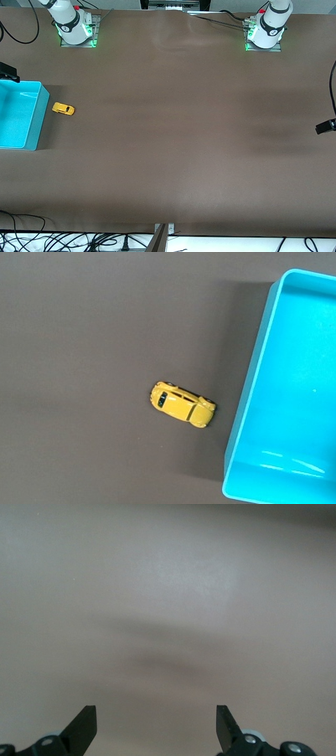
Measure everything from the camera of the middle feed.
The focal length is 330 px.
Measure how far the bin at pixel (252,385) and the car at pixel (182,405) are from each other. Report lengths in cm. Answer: around 12.8 centimetres
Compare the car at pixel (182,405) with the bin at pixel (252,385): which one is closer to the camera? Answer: the bin
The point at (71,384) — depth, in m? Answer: around 0.548 metres
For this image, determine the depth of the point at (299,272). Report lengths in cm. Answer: around 37.7 centimetres
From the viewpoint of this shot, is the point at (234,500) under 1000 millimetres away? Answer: yes
